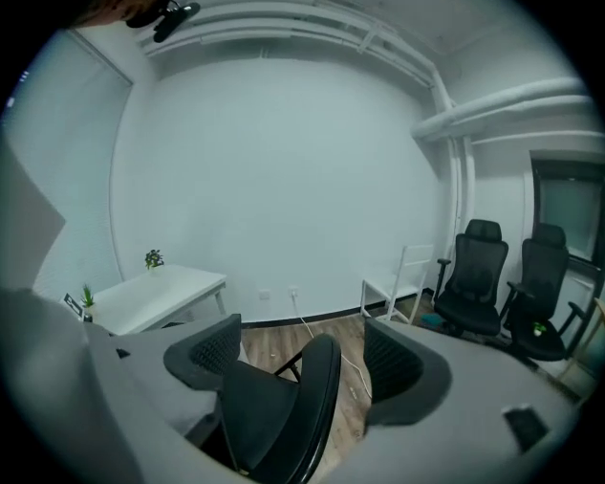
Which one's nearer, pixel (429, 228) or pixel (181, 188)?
Pixel (181, 188).

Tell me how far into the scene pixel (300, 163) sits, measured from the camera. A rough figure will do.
1073 mm from the camera.

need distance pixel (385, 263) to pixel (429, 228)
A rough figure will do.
approx 822 mm

